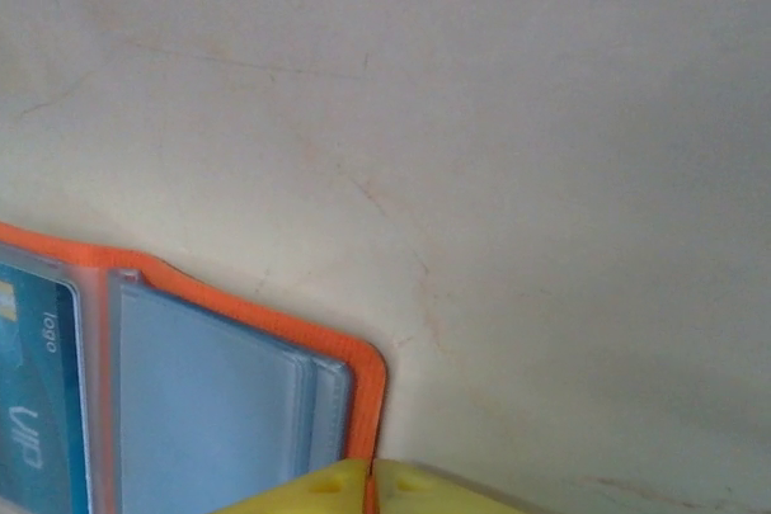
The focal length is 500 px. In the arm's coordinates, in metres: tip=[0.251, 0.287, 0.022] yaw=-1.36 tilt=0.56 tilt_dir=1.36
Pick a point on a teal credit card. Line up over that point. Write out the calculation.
Teal credit card: at (18, 316)
Where the gripper would land: (392, 459)
Error right in the picture ≈ -0.103 m
Error up in the picture ≈ 0.019 m
Picture right, in the arm's axes = (cos(yaw), sin(yaw)) = (cos(-1.36), sin(-1.36)) = (0.209, -0.978)
Picture up, in the arm's axes = (-sin(yaw), cos(yaw)) = (0.978, 0.209)
Move = error right * picture right + error up * picture up = -0.103 * (0.209, -0.978) + 0.019 * (0.978, 0.209) = (-0.003, 0.105) m
Goal = tip + move = (0.251, 0.287) + (-0.003, 0.105) = (0.248, 0.392) m
Length of the move = sqrt((-0.003)^2 + 0.105^2) = 0.105 m
Lined up already (within 0.02 m)? 0.105 >= 0.02, so no
